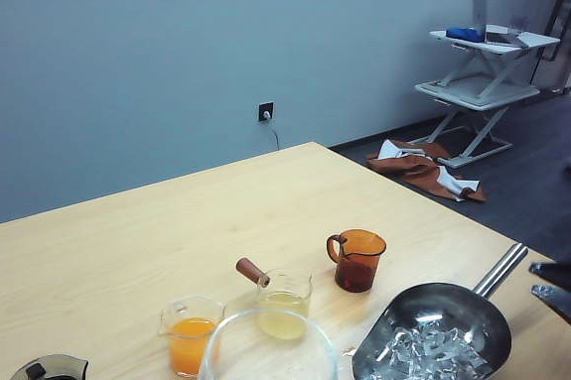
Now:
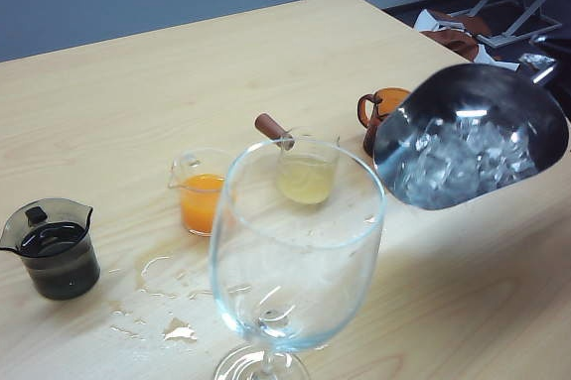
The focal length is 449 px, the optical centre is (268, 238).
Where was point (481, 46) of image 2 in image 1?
[441, 167]
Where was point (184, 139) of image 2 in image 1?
[172, 283]
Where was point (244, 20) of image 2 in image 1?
[225, 171]
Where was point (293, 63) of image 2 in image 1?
[269, 206]
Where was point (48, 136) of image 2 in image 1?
[47, 289]
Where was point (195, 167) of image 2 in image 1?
[182, 312]
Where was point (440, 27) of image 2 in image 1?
[403, 153]
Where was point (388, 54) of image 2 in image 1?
[352, 193]
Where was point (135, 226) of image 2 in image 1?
[126, 372]
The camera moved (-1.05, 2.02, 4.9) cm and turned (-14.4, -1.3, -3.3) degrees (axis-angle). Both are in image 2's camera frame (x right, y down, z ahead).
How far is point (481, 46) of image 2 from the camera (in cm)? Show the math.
In image 1: (441, 167)
Lens distortion: small
With the camera's turn undone = (441, 167) rotated by (14.4, 1.3, 3.3) degrees = (474, 54)
Shift in y = 54 - 46 = 8 px, too small to triangulate
Depth by eye: about 235.0 cm
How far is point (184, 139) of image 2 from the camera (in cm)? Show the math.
In image 1: (172, 283)
Lens distortion: small
With the camera's turn undone = (172, 283) rotated by (14.4, 1.3, 3.3) degrees = (183, 164)
Shift in y = 164 - 139 = 25 px
Pixels from centre = 164 - 238 = -74 px
Depth = (focal length * move down - pixels from centre * move ahead) / shift = (449 * 2.02 - (-74) * 4.9) / 25 = (906.98 - (-362.6)) / 25 = 1269.58 / 25 = 50.8 cm
